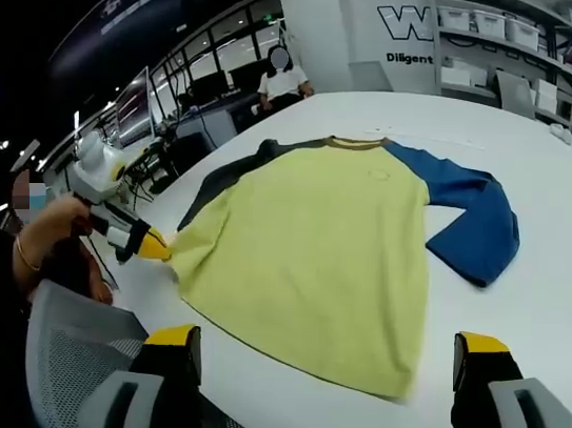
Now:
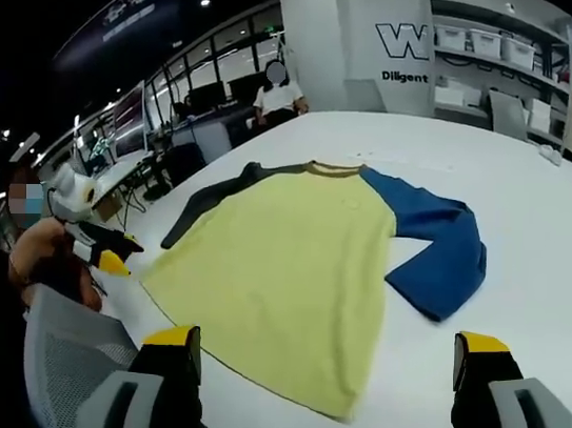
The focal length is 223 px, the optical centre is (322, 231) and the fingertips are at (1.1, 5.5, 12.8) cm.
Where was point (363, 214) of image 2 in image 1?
[393, 184]
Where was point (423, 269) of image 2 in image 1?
[461, 235]
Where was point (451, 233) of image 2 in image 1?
[482, 202]
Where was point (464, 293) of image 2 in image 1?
[503, 260]
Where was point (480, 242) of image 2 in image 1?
[511, 211]
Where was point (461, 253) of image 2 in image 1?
[495, 221]
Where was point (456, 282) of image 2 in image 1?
[495, 248]
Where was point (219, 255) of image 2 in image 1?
[243, 232]
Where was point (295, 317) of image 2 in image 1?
[335, 291]
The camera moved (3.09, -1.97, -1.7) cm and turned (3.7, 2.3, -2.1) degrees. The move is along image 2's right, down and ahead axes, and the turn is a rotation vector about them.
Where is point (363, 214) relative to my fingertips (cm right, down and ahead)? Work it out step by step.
In image 1: (393, 184)
Lens distortion: too large to triangulate
Estimated depth ~ 34.2 cm
Right of the camera ~ 6.5 cm
Down from the camera ~ -2.8 cm
Offset = (right, down, depth) - fingertips = (6.5, -2.8, 34.2) - (1.1, 5.5, 12.8) = (5.4, -8.3, 21.4) cm
Is that point where the fingertips would close? no
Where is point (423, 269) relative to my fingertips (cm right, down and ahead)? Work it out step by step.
In image 1: (461, 235)
Lens distortion: too large to triangulate
Estimated depth ~ 24.8 cm
Right of the camera ~ 12.4 cm
Down from the camera ~ 4.6 cm
Offset = (right, down, depth) - fingertips = (12.4, 4.6, 24.8) - (1.1, 5.5, 12.8) = (11.3, -0.9, 12.0) cm
Is that point where the fingertips would close? no
